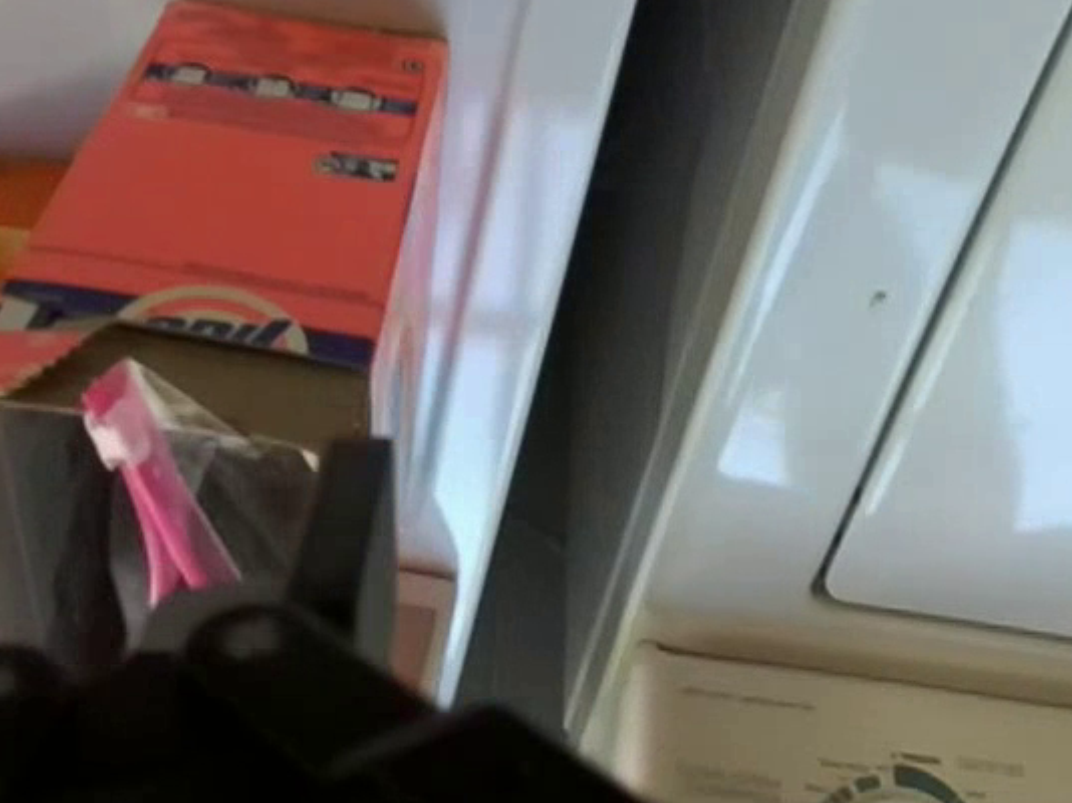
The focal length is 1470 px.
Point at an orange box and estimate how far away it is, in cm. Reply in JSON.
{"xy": [223, 229], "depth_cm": 41.6}
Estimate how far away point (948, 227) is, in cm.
55.9
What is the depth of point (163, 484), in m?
0.34
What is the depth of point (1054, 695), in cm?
70.4
